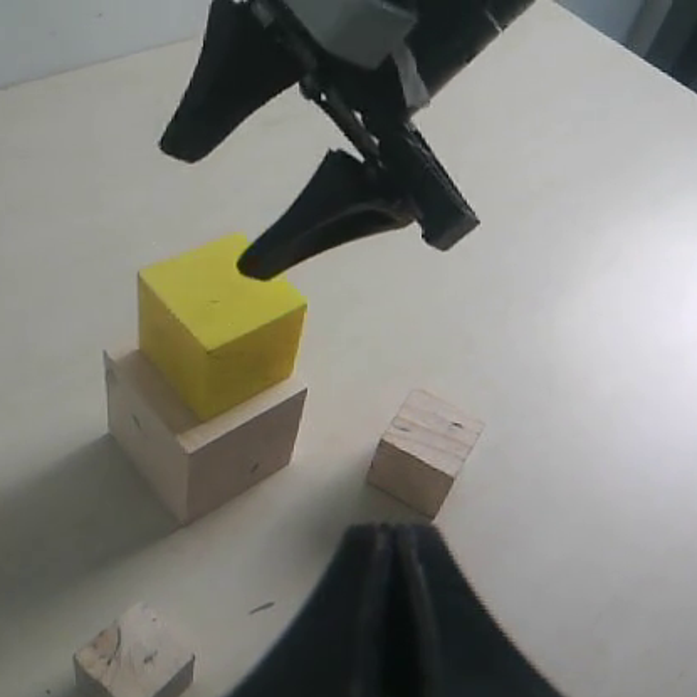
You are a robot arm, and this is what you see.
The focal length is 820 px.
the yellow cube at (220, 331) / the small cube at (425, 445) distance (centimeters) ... 15
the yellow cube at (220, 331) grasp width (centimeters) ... 8
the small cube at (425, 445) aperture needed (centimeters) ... 5
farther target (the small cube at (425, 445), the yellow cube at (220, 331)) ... small cube
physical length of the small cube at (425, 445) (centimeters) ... 7
